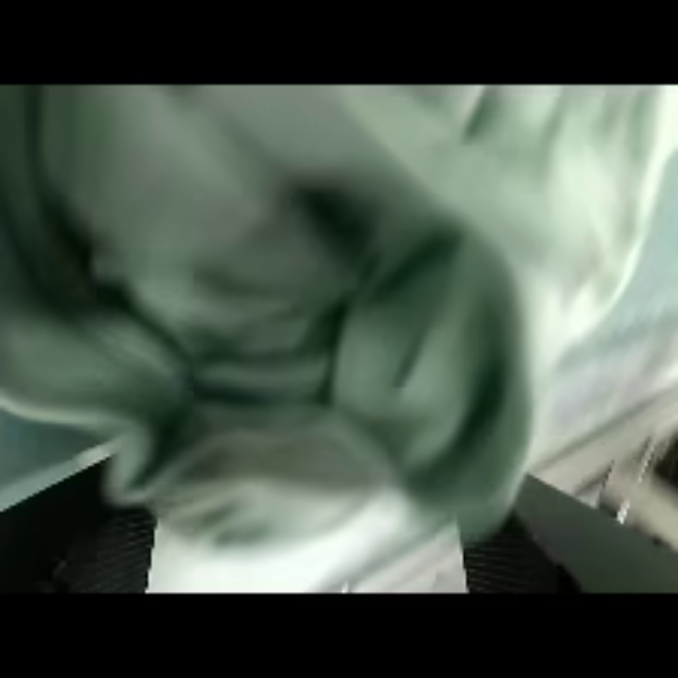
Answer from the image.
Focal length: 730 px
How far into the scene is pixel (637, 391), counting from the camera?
40.7 cm.

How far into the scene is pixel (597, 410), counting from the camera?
37.3 cm.

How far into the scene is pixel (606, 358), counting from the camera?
35.3 cm.

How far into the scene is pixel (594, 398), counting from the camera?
36.3 cm.

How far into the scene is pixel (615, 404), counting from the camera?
39.0 cm.

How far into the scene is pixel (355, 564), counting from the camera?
25.7 cm.

